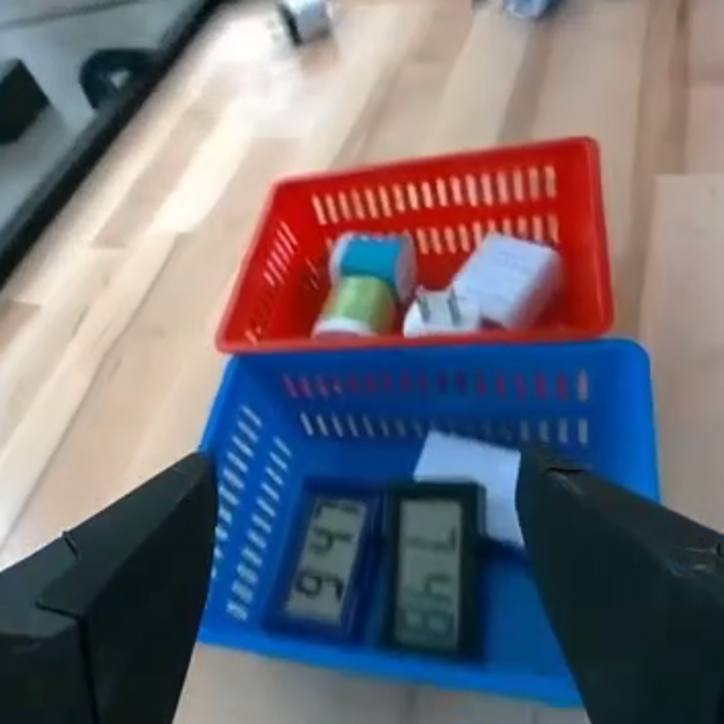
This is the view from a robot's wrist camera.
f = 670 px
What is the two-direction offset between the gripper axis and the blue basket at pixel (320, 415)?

Move the gripper 0.01 m to the left and 0.06 m down.

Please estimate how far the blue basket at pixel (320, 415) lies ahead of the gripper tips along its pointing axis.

0.16 m from the fingertips.

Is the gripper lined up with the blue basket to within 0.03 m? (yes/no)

No

